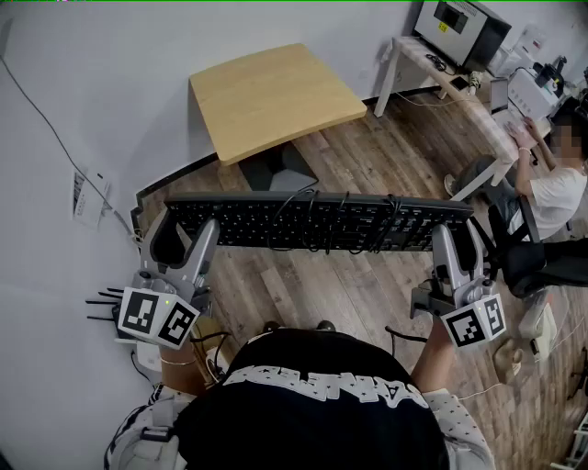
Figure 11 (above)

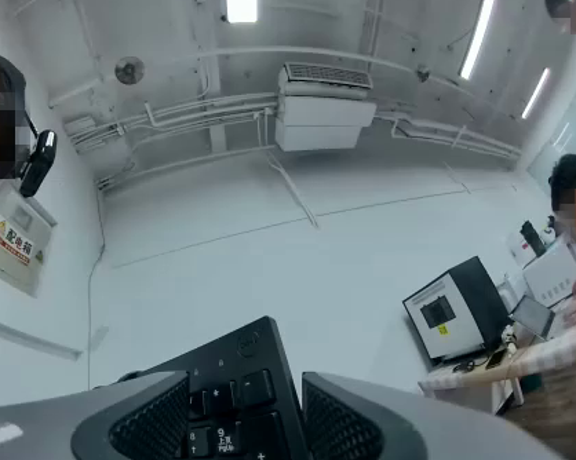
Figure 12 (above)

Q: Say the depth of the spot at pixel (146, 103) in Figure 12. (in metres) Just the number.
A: 0.397
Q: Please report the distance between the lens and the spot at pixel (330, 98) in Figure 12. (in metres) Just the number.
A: 0.452
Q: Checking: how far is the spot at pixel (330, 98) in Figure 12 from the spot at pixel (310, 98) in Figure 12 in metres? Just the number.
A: 0.044
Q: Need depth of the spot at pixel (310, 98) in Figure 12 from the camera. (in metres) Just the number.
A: 0.445
